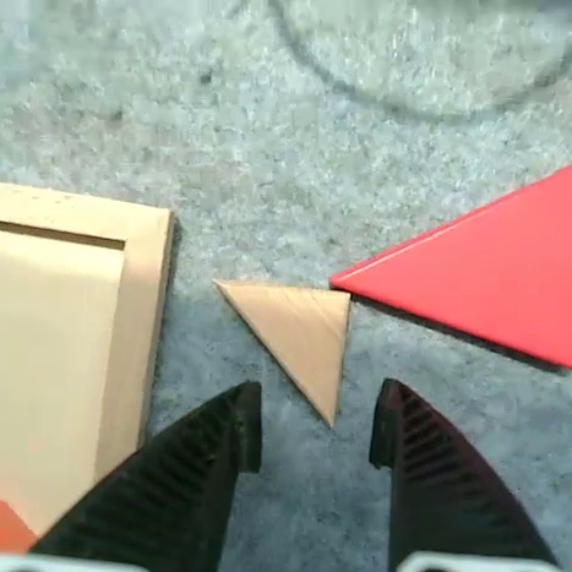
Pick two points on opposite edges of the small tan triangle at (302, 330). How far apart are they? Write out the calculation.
Physical size: about 2.5 cm
Edge pixels: (272, 355), (348, 293)
Size in the image = sqrt((348 - 272)^2 + (355 - 293)^2) = 98 px
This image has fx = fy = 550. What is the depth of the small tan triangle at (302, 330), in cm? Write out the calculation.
Distance from the camera = focal length * physical size / size in the image = 550 * 2.5 / 98 = 14.0 cm
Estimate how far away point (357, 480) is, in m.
0.151
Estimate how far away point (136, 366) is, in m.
0.140
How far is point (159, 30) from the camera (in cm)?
14.4
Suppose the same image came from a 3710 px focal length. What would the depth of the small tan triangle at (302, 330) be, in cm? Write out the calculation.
Distance from the camera = focal length * physical size / size in the image = 3710 * 2.5 / 98 = 94.6 cm
